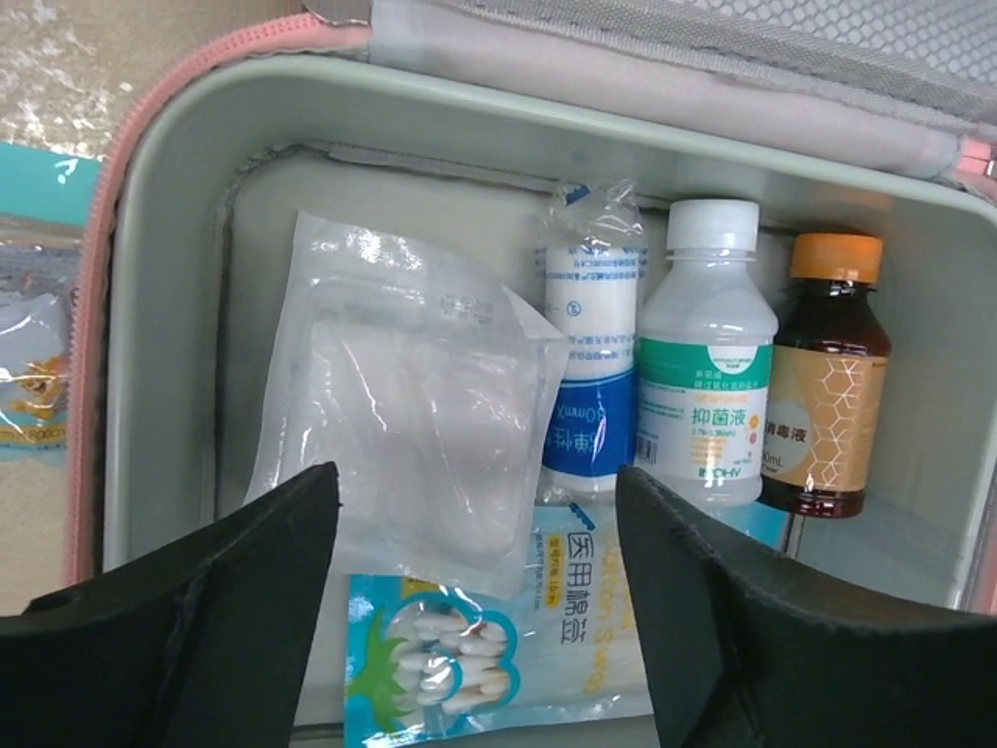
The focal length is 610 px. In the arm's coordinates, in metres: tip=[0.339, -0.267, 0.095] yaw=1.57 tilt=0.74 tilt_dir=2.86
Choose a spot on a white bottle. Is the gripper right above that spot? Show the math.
White bottle: pixel (709, 374)
Going straight down, the gripper lands at: (445, 436)
Offset right in the picture ≈ 0.081 m
Offset up in the picture ≈ 0.020 m
Picture right, in the arm's axes = (cos(yaw), sin(yaw)) = (cos(1.57), sin(1.57)) = (0.001, 1.000)
Picture up, in the arm's axes = (-sin(yaw), cos(yaw)) = (-1.000, 0.001)
Move = offset right × picture right + offset up × picture up = 0.081 × (0.001, 1.000) + 0.020 × (-1.000, 0.001) = (-0.020, 0.081) m
Goal = tip + move = (0.339, -0.267) + (-0.020, 0.081) = (0.319, -0.186) m
Distance to move = √((-0.020)² + 0.081²) = 0.083 m
Lined up (within 0.02 m)? 0.083 ≥ 0.02, so no
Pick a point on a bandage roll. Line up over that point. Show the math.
Bandage roll: pixel (591, 374)
Going straight down, the gripper lands at: (445, 436)
Offset right in the picture ≈ 0.045 m
Offset up in the picture ≈ 0.019 m
Picture right, in the arm's axes = (cos(yaw), sin(yaw)) = (cos(1.57), sin(1.57)) = (0.001, 1.000)
Picture up, in the arm's axes = (-sin(yaw), cos(yaw)) = (-1.000, 0.001)
Move = offset right × picture right + offset up × picture up = 0.045 × (0.001, 1.000) + 0.019 × (-1.000, 0.001) = (-0.019, 0.045) m
Goal = tip + move = (0.339, -0.267) + (-0.019, 0.045) = (0.320, -0.222) m
Distance to move = √((-0.019)² + 0.045²) = 0.049 m
Lined up before the move (within 0.02 m)? 0.049 ≥ 0.02, so no
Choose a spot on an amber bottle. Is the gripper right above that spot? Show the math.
Amber bottle: pixel (826, 391)
Going straight down, the gripper lands at: (445, 436)
Offset right in the picture ≈ 0.128 m
Offset up in the picture ≈ 0.012 m
Picture right, in the arm's axes = (cos(yaw), sin(yaw)) = (cos(1.57), sin(1.57)) = (0.001, 1.000)
Picture up, in the arm's axes = (-sin(yaw), cos(yaw)) = (-1.000, 0.001)
Move = offset right × picture right + offset up × picture up = 0.128 × (0.001, 1.000) + 0.012 × (-1.000, 0.001) = (-0.012, 0.128) m
Goal = tip + move = (0.339, -0.267) + (-0.012, 0.128) = (0.327, -0.139) m
Distance to move = √((-0.012)² + 0.128²) = 0.129 m
Lined up (within 0.02 m)? 0.129 ≥ 0.02, so no
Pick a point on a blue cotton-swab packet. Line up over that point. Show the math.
Blue cotton-swab packet: pixel (469, 655)
Going straight down, the gripper lands at: (445, 436)
Offset right in the picture ≈ 0.009 m
Offset up in the picture ≈ -0.083 m
Picture right, in the arm's axes = (cos(yaw), sin(yaw)) = (cos(1.57), sin(1.57)) = (0.001, 1.000)
Picture up, in the arm's axes = (-sin(yaw), cos(yaw)) = (-1.000, 0.001)
Move = offset right × picture right + offset up × picture up = 0.009 × (0.001, 1.000) + (-0.083) × (-1.000, 0.001) = (0.083, 0.009) m
Goal = tip + move = (0.339, -0.267) + (0.083, 0.009) = (0.422, -0.258) m
Distance to move = √(0.083² + 0.009²) = 0.083 m
Lined up before the move (within 0.02 m)? 0.083 ≥ 0.02, so no
